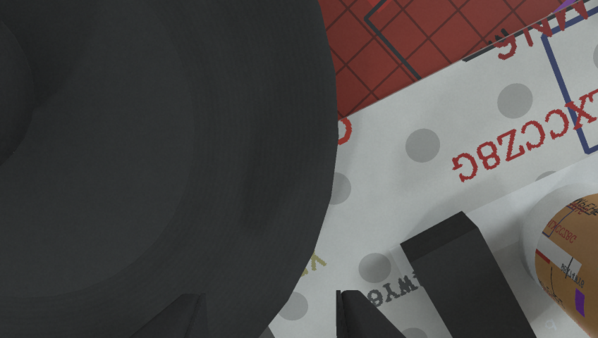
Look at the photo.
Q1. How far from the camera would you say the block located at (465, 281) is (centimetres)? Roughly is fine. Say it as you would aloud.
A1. nineteen centimetres

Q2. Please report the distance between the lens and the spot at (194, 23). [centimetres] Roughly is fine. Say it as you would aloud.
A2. eighteen centimetres

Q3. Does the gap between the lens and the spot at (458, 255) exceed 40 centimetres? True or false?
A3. false

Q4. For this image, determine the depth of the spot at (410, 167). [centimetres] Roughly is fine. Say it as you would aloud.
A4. twenty centimetres

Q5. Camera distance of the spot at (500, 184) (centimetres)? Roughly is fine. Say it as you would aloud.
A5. twenty centimetres

